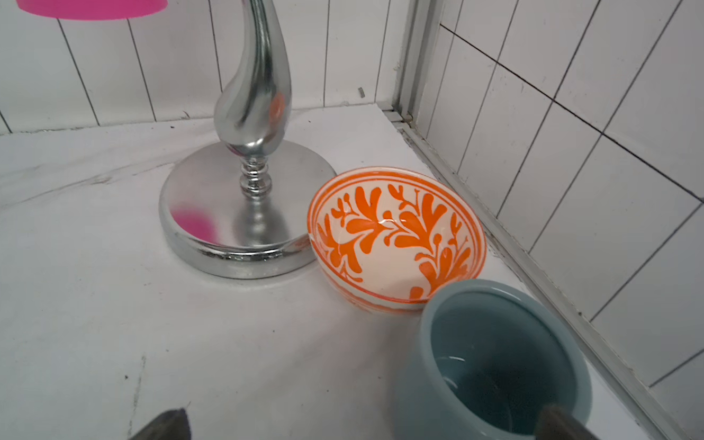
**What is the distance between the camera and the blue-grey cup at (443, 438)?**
15.5 cm.

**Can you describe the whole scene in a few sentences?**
A silver lamp with a pink shade stands on a white surface in a corner with white tiled walls. Next to it are a white bowl with an orange leafy pattern and an empty blue-grey cup-like container.

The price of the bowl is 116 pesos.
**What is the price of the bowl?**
116 pesos

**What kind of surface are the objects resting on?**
A white, marble-look surface

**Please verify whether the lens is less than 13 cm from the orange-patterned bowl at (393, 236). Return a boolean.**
False

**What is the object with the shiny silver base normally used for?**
It is normally used to light up a room or table.

